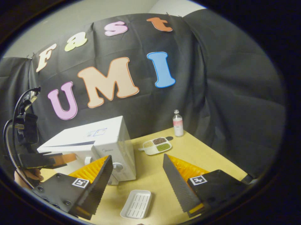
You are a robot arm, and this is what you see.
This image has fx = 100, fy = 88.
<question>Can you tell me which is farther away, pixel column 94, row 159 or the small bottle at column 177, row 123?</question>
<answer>the small bottle at column 177, row 123</answer>
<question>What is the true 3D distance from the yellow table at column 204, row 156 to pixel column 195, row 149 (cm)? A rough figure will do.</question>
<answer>7cm</answer>
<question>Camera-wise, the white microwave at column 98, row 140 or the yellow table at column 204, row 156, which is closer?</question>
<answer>the white microwave</answer>
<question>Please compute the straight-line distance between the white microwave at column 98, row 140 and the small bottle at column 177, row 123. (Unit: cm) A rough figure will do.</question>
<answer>46cm</answer>
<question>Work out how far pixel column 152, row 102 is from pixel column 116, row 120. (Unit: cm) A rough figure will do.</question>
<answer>31cm</answer>
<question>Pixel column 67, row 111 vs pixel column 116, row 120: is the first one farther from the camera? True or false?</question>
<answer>true</answer>
